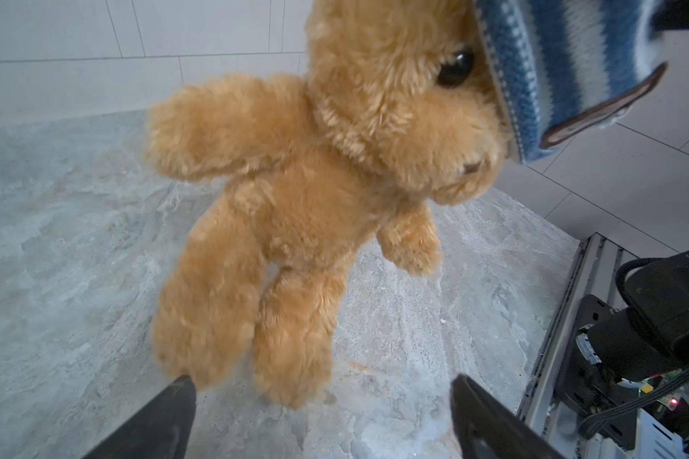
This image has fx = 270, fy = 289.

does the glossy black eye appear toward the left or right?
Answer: Right
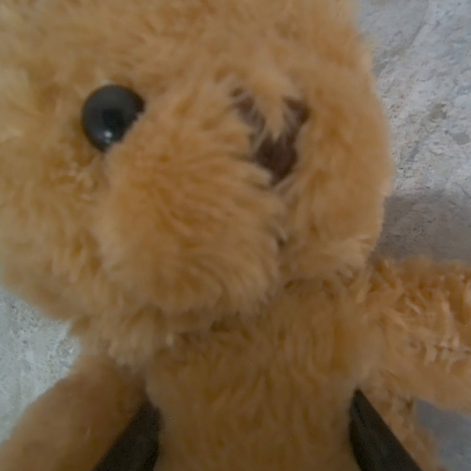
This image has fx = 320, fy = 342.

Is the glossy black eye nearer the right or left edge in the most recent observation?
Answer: Left
